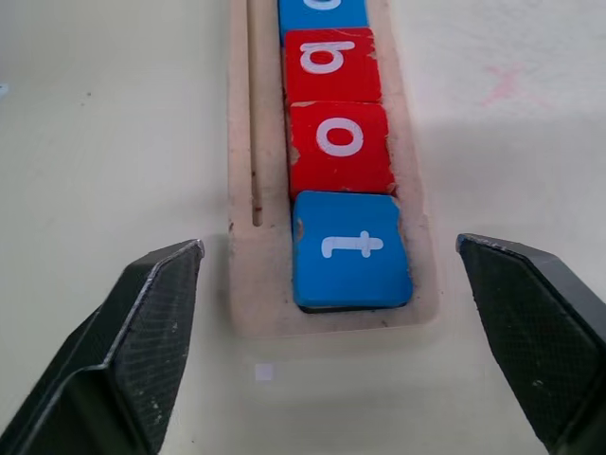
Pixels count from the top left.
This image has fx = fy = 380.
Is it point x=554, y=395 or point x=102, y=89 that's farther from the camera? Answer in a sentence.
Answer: In terms of distance to the camera, between point x=554, y=395 and point x=102, y=89 the larger belongs to point x=102, y=89.
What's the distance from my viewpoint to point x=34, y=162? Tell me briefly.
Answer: The z-distance from the camera to point x=34, y=162 is 12.4 cm.
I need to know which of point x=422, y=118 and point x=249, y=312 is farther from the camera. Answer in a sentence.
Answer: Between point x=422, y=118 and point x=249, y=312, the more distant from the lens is point x=422, y=118.
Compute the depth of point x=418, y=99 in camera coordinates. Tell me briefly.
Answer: Point x=418, y=99 is at a depth of 13.0 cm.
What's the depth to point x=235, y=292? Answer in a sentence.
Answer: Relative to the camera, point x=235, y=292 sits at a depth of 10.7 cm.
